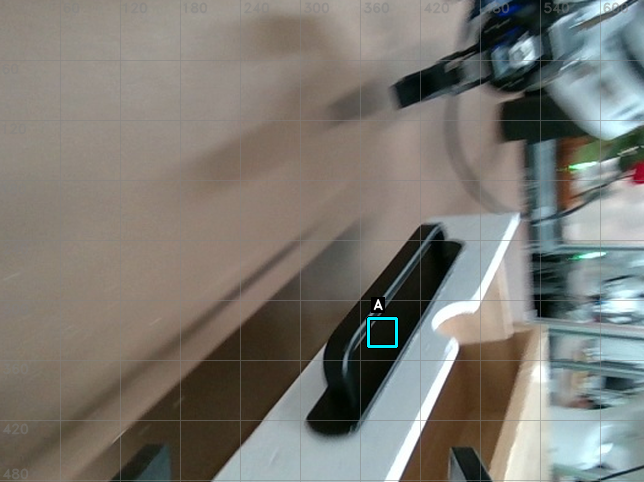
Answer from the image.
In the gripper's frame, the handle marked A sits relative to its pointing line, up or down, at 0.02 m up.
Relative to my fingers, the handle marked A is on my right.
